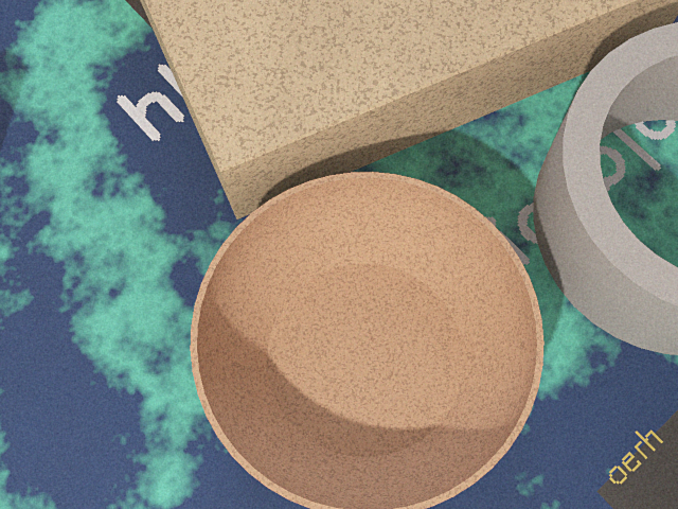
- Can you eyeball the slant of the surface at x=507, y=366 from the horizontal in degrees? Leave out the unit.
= 58
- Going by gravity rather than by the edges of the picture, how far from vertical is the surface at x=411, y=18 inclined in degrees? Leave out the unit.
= 90
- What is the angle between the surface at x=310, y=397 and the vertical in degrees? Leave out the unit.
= 90
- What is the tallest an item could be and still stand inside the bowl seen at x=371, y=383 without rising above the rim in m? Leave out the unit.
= 0.032
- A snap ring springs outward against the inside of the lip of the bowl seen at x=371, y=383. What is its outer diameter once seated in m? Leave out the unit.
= 0.101
